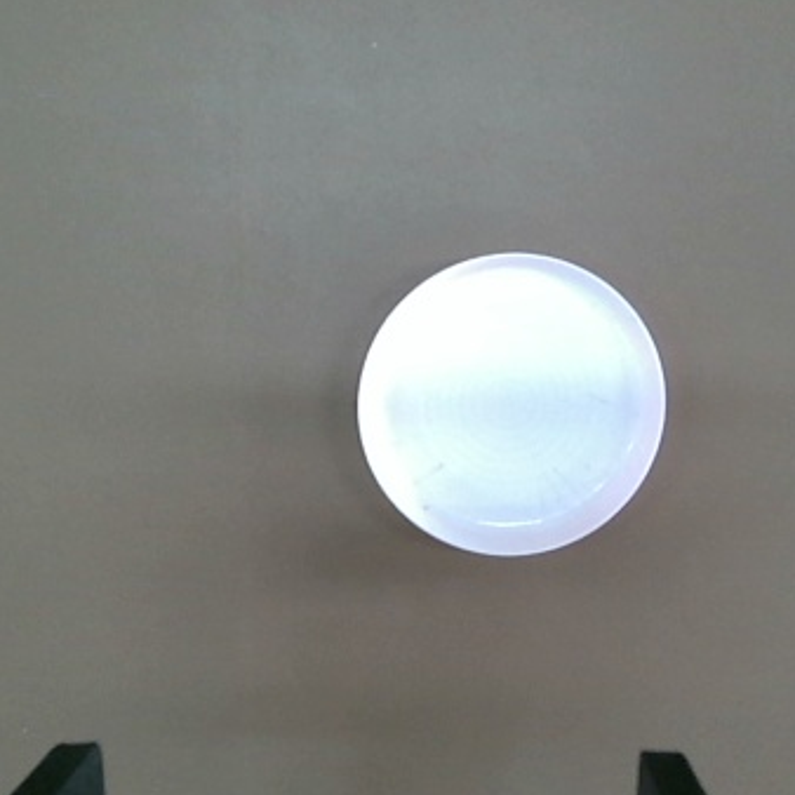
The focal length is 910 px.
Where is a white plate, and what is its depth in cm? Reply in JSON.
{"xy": [513, 405], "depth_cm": 56.2}
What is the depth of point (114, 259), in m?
0.542
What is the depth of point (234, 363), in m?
0.557
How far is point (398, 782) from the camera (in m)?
0.621
